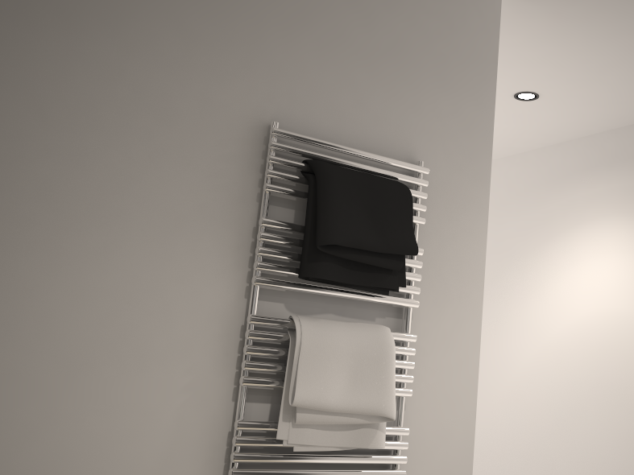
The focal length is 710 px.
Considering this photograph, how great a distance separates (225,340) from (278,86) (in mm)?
632

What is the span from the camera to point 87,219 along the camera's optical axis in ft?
5.00

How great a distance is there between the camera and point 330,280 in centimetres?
172

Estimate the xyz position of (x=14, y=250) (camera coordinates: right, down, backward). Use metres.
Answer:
(-0.61, 0.03, -1.45)

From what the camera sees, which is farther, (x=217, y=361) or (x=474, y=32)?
(x=474, y=32)

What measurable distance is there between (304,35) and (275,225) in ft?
1.69

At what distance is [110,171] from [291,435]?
71cm

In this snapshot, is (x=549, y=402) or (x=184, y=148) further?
(x=549, y=402)

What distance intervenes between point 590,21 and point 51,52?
1.72 meters

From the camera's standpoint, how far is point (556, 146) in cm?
364

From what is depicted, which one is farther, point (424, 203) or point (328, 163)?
point (424, 203)

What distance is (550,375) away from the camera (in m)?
3.44

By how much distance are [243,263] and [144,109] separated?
42 centimetres

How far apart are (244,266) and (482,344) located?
2500 millimetres

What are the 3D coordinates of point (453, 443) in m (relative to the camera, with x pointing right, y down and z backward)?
(0.37, 0.56, -1.94)

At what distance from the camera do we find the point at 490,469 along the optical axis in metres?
3.69

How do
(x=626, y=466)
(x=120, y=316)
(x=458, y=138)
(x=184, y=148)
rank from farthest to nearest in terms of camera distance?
(x=626, y=466), (x=458, y=138), (x=184, y=148), (x=120, y=316)

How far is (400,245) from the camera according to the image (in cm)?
174

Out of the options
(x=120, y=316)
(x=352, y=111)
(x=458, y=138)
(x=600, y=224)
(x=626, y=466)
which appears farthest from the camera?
(x=600, y=224)

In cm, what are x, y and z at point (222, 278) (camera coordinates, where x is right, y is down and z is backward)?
(-22, 10, -166)

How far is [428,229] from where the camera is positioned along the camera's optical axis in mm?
1958

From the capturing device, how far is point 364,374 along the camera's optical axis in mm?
1706

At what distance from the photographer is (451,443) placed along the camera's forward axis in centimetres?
193
